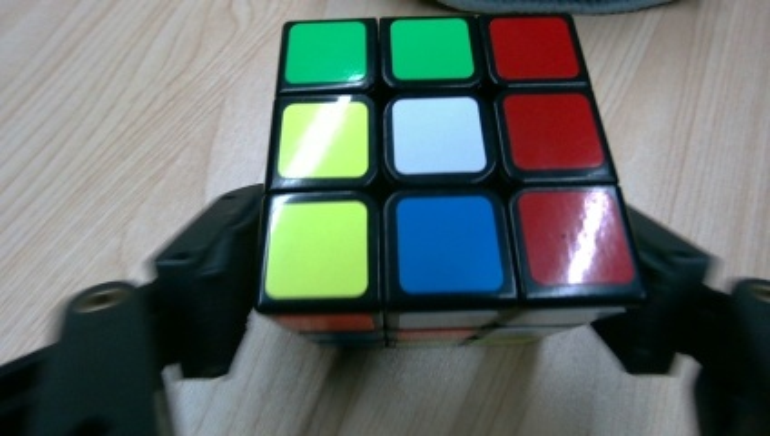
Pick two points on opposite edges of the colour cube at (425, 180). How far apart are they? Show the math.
Physical size ≈ 5.7 cm
Edges: (268, 183), (616, 178)
Size in the image = √((616 − 268)² + (183 − 178)²) = 348 px
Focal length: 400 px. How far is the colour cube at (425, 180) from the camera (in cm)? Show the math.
Distance = focal length × physical size ÷ size in the image = 400 × 5.7 ÷ 348 = 6.6 cm
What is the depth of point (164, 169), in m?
0.128
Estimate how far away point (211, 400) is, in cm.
10.1
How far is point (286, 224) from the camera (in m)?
0.061
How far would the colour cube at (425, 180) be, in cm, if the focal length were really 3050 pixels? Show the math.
Distance = focal length × physical size ÷ size in the image = 3050 × 5.7 ÷ 348 = 50.0 cm
